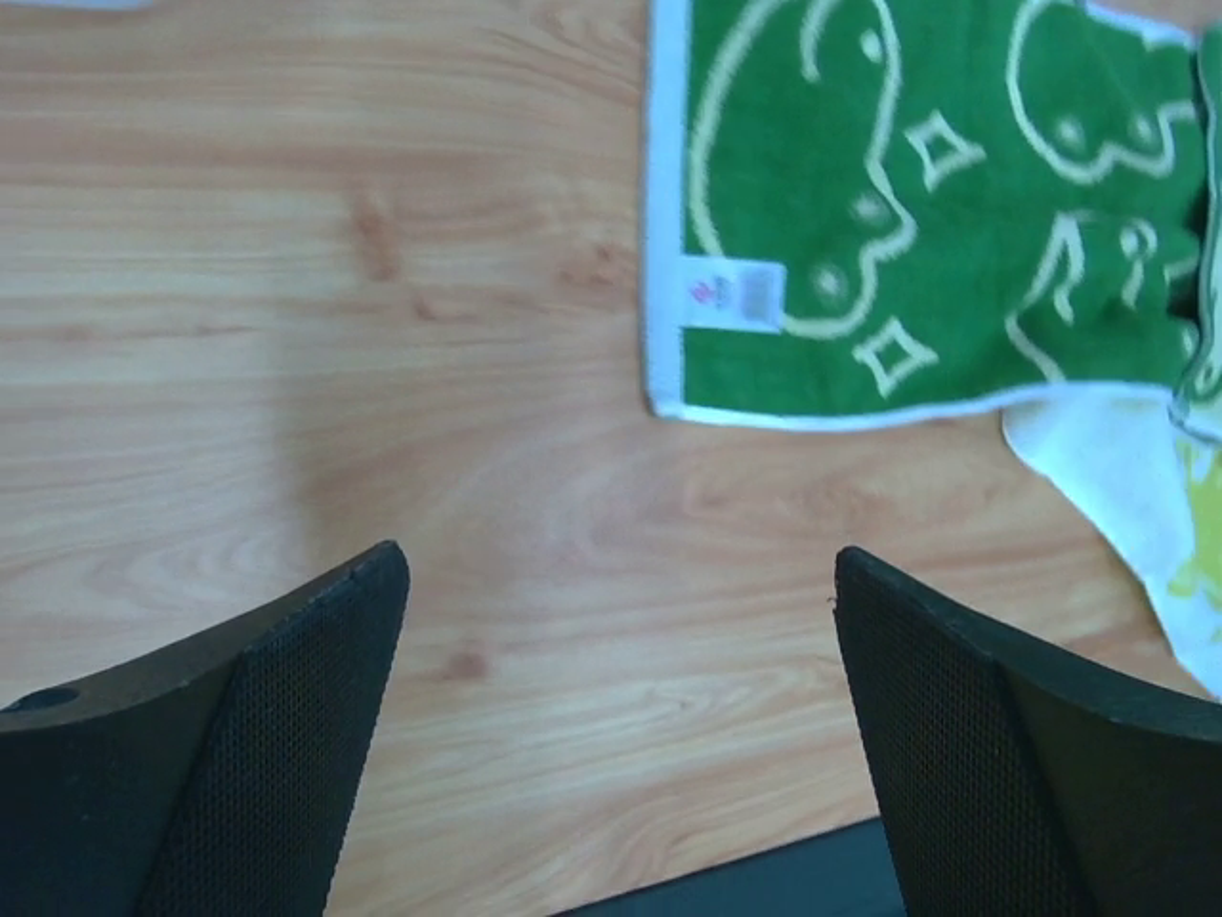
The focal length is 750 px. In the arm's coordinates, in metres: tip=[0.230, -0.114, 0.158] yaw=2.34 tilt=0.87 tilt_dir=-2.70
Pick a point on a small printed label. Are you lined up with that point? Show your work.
Small printed label: at (732, 295)
Spot straight below the gripper: (483, 496)
Error right in the image ≈ 0.107 m
Error up in the image ≈ 0.084 m
Image right, in the arm's axes = (cos(yaw), sin(yaw)) = (cos(2.34), sin(2.34)) = (-0.696, 0.718)
Image up, in the arm's axes = (-sin(yaw), cos(yaw)) = (-0.718, -0.696)
Move = error right · image right + error up · image up = 0.107 · (-0.696, 0.718) + 0.084 · (-0.718, -0.696) = (-0.135, 0.018) m
Target = tip + move = (0.230, -0.114) + (-0.135, 0.018) = (0.095, -0.096) m
Length of the move = √((-0.135)² + 0.018²) = 0.136 m
Lined up (within 0.02 m)? 0.136 ≥ 0.02, so no
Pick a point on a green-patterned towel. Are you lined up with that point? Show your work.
Green-patterned towel: at (923, 209)
Spot straight below the gripper: (483, 496)
Error right in the image ≈ 0.211 m
Error up in the image ≈ 0.133 m
Image right, in the arm's axes = (cos(yaw), sin(yaw)) = (cos(2.34), sin(2.34)) = (-0.696, 0.718)
Image up, in the arm's axes = (-sin(yaw), cos(yaw)) = (-0.718, -0.696)
Move = error right · image right + error up · image up = 0.211 · (-0.696, 0.718) + 0.133 · (-0.718, -0.696) = (-0.242, 0.059) m
Target = tip + move = (0.230, -0.114) + (-0.242, 0.059) = (-0.012, -0.055) m
Length of the move = √((-0.242)² + 0.059²) = 0.249 m
Lined up (within 0.02 m)? 0.249 ≥ 0.02, so no
